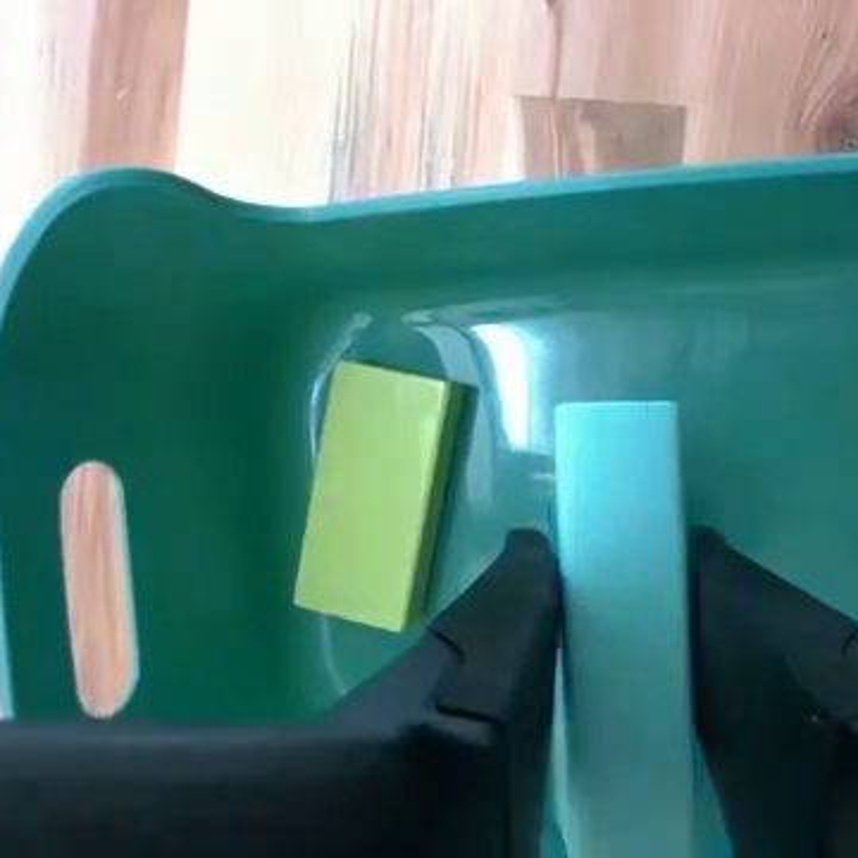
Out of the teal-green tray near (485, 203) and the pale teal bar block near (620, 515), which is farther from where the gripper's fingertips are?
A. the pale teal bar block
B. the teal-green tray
B.

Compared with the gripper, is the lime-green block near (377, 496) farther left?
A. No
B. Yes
B.

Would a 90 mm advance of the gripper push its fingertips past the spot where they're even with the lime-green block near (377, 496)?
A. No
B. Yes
B.

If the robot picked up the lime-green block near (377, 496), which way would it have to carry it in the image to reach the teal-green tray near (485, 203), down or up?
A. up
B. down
A.

